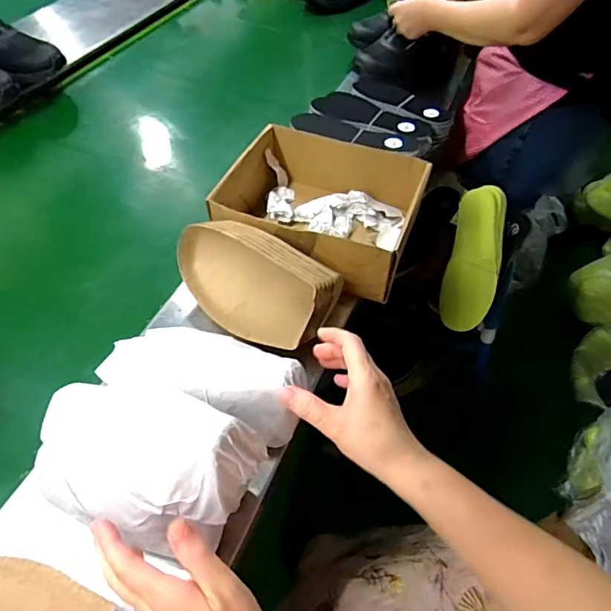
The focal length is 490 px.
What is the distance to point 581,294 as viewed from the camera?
1511 millimetres

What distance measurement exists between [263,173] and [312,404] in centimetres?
49.3

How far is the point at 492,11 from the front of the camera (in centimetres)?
83.6

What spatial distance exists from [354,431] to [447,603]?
407mm

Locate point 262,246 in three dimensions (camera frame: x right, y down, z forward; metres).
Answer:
(-0.049, -0.068, 0.577)

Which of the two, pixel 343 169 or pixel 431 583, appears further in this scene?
pixel 343 169

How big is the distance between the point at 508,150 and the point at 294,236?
2.174ft

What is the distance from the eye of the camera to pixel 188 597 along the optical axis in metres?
0.314

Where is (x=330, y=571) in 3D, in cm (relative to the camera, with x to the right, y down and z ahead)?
(3.8, 39.4, 70.2)

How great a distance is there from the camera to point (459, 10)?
34.65 inches

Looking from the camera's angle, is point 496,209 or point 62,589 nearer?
point 62,589

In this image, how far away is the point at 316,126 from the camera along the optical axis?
79.9 centimetres

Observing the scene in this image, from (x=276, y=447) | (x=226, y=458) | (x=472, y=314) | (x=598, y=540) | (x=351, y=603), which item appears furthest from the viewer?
(x=472, y=314)

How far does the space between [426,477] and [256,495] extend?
8.69 inches

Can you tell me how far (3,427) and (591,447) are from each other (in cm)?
117.0

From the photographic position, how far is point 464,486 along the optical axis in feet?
1.196

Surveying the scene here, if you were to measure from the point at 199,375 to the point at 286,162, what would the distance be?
446 mm

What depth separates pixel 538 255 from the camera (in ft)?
5.211

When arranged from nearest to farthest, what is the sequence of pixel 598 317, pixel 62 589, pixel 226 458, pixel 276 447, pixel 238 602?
pixel 238 602, pixel 226 458, pixel 62 589, pixel 276 447, pixel 598 317

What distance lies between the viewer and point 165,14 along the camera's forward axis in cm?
131.2

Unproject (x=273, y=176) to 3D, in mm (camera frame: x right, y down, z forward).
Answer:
(-50, -206, 804)

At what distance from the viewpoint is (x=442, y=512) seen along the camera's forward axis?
0.362m

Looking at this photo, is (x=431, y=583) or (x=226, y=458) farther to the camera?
(x=431, y=583)
